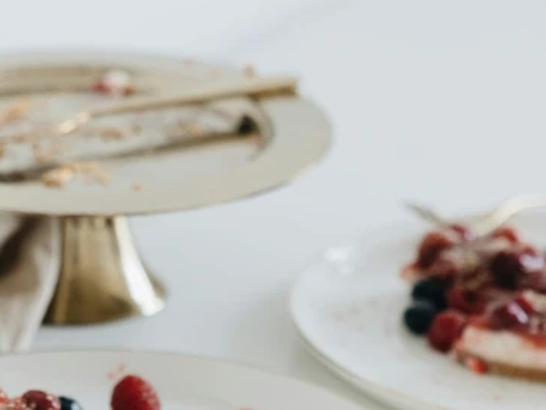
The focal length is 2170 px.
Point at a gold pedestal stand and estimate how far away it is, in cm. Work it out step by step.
Location: (102, 274)
Edges: (85, 216), (112, 319)
Size in the image = √((112 − 85)² + (319 − 216)²) = 106 px
Actual size ≈ 5.3 cm
Depth = focal length × actual size ÷ size in the image = 2170 × 5.3 ÷ 106 = 108.5 cm
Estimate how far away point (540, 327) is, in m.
0.989
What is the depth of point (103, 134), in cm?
109.4
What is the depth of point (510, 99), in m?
1.477
